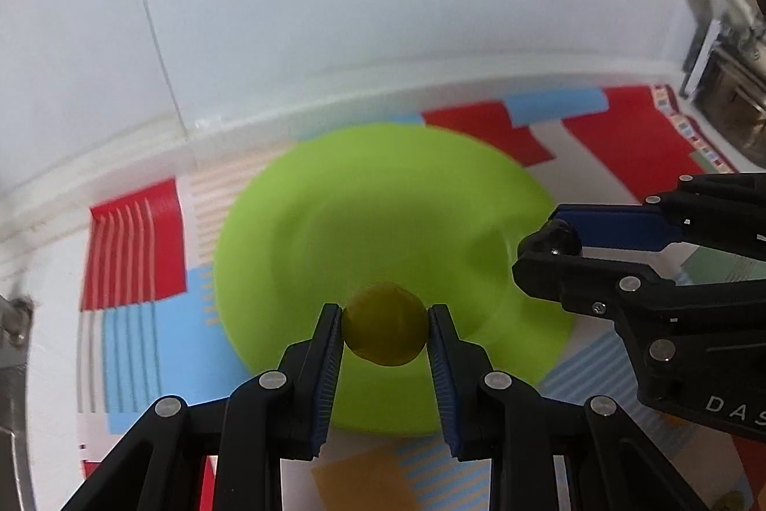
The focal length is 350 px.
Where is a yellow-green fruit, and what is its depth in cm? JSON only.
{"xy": [386, 323], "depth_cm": 10.1}
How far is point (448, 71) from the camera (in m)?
0.282
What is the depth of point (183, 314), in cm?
18.6
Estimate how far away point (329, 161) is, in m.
0.248
